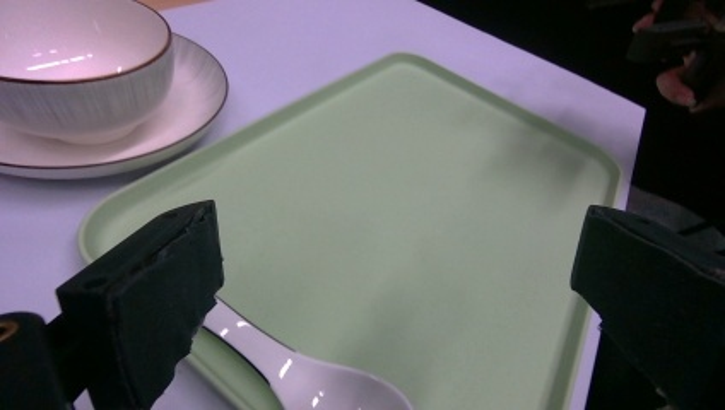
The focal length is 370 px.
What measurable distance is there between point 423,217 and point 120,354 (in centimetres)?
22.8

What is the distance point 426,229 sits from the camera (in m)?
0.26

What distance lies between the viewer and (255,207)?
243 mm

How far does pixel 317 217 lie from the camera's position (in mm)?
249

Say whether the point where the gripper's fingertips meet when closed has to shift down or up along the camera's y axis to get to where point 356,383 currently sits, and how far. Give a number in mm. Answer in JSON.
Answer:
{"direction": "down", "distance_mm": 80}

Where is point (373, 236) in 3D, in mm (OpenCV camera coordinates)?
(7, 21, 248)

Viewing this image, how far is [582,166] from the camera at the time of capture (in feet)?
1.19

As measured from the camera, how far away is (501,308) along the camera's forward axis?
9.10 inches

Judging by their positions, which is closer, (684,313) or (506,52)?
(684,313)

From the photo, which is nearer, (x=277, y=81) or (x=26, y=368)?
(x=26, y=368)

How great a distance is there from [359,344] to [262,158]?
0.502ft

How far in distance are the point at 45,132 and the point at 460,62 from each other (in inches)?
16.86

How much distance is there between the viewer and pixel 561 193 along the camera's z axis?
1.067 feet

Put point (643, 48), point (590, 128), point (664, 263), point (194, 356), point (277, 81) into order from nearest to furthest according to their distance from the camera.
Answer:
1. point (664, 263)
2. point (194, 356)
3. point (643, 48)
4. point (277, 81)
5. point (590, 128)

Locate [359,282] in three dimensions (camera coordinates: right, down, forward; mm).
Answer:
(-2, 46, 222)

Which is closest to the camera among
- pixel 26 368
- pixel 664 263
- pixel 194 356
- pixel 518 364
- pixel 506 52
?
pixel 26 368

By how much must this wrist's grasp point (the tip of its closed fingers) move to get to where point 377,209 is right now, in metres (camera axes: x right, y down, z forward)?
(0.001, -0.005, 0.153)

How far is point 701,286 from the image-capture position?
0.06m

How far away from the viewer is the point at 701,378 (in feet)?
0.20

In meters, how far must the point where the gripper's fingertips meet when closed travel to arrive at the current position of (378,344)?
0.11

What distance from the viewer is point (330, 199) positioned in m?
0.26

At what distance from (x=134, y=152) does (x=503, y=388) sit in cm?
26.9

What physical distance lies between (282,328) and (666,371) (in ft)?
0.53

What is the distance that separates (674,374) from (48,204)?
0.28 m

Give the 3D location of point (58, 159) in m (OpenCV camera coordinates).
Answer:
(-0.184, -0.028, 0.223)

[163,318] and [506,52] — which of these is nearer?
[163,318]

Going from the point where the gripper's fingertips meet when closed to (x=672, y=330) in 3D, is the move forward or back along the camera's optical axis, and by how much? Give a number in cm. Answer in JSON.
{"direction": "back", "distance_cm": 4.7}
